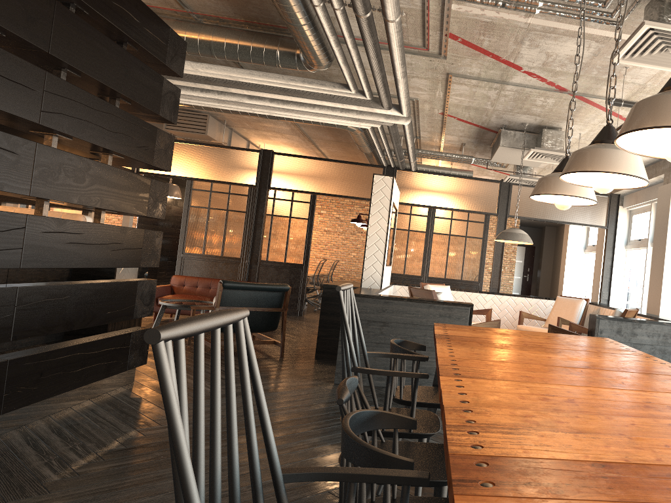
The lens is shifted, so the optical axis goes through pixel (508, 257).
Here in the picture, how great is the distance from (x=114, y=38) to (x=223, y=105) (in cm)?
260

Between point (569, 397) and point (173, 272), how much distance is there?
53.7 ft

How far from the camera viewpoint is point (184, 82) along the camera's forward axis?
545 cm

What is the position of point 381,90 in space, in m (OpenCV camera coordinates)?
(-1.18, -1.53, 5.01)

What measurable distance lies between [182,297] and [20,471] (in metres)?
5.53

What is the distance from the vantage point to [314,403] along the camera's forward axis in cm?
418

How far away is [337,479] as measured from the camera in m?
1.09

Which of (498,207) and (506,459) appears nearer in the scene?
(506,459)

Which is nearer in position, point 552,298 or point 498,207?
point 552,298

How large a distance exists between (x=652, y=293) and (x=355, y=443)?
717 centimetres

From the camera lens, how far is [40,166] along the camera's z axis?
2944 millimetres

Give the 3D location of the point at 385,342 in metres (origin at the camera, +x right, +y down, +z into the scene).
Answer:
(-1.12, 0.78, 4.98)

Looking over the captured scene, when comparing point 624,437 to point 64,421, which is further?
point 64,421

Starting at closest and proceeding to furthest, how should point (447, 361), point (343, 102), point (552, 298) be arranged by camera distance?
point (447, 361), point (343, 102), point (552, 298)

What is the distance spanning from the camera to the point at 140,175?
3946 mm

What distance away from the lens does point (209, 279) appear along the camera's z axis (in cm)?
805

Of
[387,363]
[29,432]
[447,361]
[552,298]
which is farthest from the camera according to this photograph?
[552,298]

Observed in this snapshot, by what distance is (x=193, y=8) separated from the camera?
4.60 meters

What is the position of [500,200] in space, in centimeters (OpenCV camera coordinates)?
(-14, -98, 939)

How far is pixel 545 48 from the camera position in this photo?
468 centimetres

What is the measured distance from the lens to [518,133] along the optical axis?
7419mm

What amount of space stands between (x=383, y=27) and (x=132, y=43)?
1.80 meters

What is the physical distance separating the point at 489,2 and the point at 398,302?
8.79 ft
